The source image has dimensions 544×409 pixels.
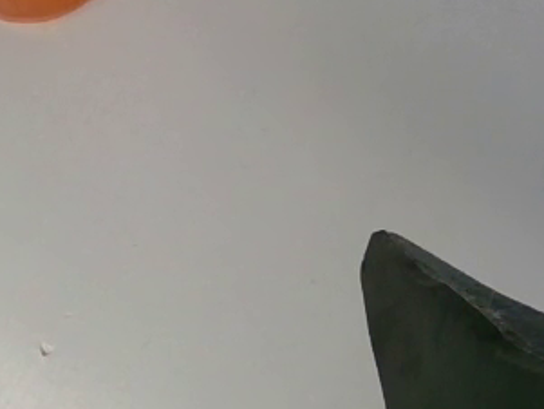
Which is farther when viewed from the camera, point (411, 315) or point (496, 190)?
point (496, 190)

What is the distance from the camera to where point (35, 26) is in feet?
1.15

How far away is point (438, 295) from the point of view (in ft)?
0.38

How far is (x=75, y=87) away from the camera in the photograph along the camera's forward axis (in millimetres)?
347

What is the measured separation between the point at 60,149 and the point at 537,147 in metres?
0.20

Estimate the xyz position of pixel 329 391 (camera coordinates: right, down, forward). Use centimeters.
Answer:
(2.2, 7.7, 33.6)

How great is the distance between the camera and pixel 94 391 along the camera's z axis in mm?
337

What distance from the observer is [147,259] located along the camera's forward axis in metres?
0.34

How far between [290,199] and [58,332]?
117mm

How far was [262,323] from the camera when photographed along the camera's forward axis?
1.110ft

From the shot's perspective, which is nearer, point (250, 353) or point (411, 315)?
point (411, 315)

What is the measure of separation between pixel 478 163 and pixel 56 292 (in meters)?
0.19

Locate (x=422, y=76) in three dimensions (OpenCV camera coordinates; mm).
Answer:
(63, -55, 344)

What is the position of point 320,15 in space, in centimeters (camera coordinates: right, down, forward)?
(2.0, -8.4, 34.7)

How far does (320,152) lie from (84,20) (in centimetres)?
12.4

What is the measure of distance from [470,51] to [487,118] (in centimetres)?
3.0

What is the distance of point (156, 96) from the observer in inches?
13.62

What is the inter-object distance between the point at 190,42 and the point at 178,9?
0.054 ft

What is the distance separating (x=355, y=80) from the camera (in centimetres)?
34.5

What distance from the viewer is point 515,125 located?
34.2cm
